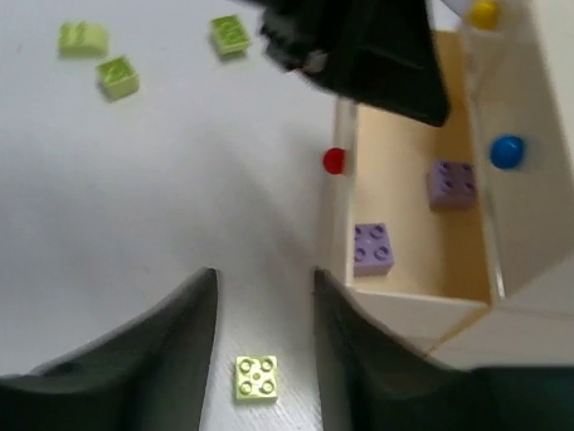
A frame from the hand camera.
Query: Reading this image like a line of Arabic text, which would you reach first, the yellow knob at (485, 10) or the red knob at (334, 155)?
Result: The yellow knob.
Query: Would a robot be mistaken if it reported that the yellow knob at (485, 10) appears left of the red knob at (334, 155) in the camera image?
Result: Yes.
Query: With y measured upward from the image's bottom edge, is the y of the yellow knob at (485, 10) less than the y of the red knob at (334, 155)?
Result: No.
